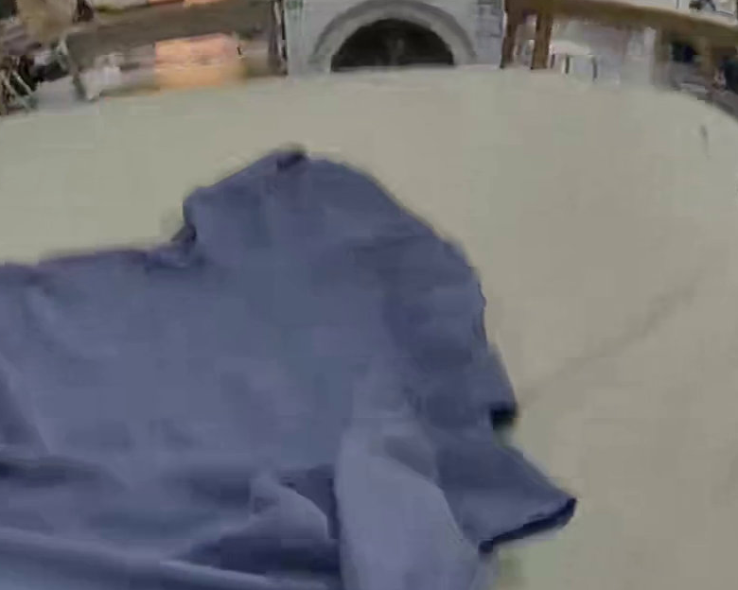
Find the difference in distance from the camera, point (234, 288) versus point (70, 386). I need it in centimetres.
7.1

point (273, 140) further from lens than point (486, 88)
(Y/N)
N

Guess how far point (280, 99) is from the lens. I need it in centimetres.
82.2

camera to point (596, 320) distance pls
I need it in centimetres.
31.1

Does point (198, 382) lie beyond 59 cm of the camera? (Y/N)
N

